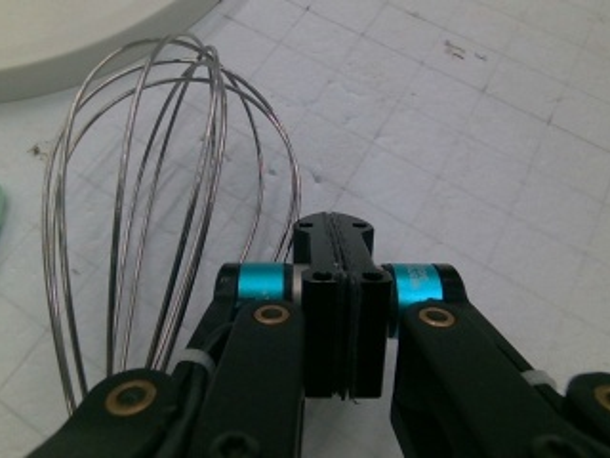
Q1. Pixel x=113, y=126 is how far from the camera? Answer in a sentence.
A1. The z-distance from the camera to pixel x=113, y=126 is 0.132 m.

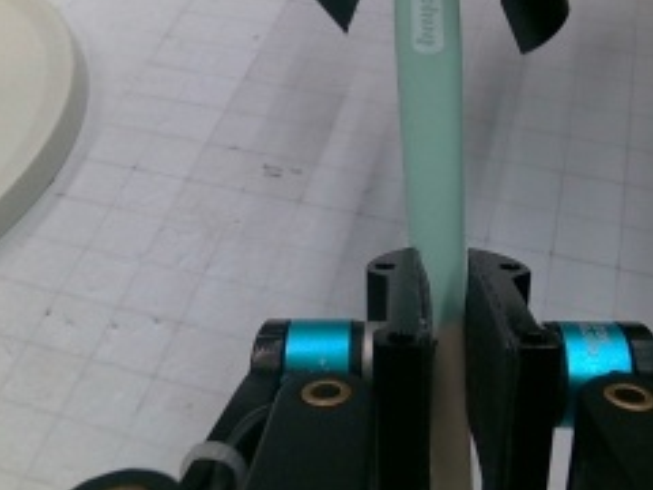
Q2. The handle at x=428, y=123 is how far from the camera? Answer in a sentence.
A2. The z-distance from the camera to the handle at x=428, y=123 is 0.112 m.

